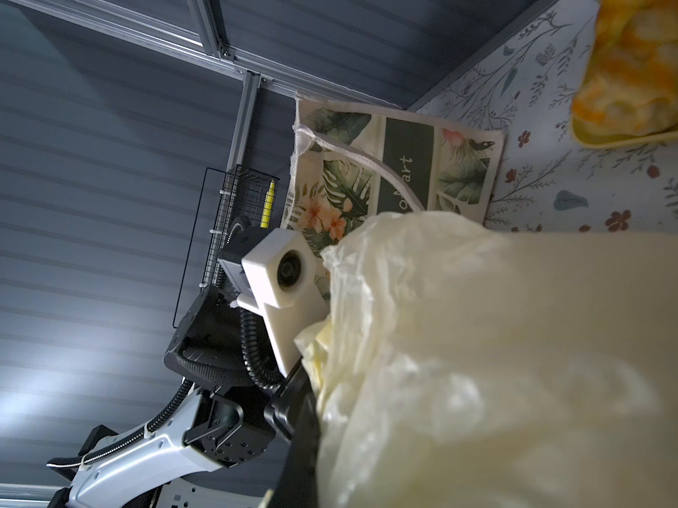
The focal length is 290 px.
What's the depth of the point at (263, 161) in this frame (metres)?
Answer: From the lens, the point at (263, 161) is about 0.692 metres away.
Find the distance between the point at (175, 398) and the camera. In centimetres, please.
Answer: The depth of the point at (175, 398) is 30.4 centimetres.
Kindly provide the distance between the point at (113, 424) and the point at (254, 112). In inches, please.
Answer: The vector from the point at (113, 424) to the point at (254, 112) has a length of 30.8 inches.
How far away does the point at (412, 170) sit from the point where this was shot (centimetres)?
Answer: In camera coordinates, the point at (412, 170) has a depth of 33.6 centimetres.
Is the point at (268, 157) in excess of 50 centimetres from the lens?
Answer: yes
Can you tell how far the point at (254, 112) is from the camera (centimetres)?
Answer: The range from the camera to the point at (254, 112) is 67.6 centimetres.
